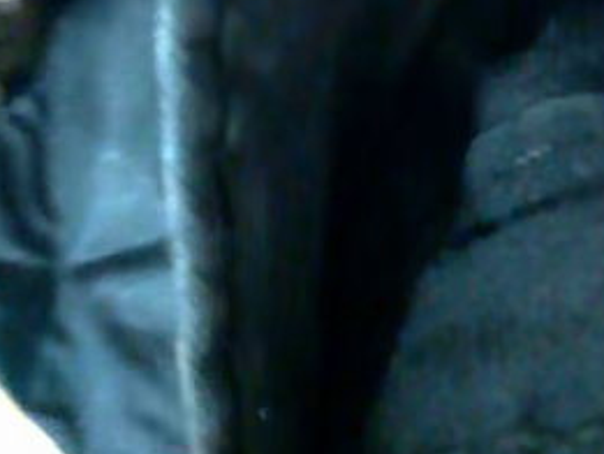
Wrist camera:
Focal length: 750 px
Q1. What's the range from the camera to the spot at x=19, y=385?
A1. About 26.2 centimeters from the camera.

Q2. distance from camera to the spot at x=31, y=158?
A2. The spot at x=31, y=158 sits about 26.1 centimeters away.

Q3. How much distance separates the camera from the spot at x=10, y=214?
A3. Maybe 26.2 centimeters.

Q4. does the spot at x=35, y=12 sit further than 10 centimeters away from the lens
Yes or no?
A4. Yes.

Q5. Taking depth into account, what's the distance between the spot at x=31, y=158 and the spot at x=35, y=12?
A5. It's about 5.0 centimeters.

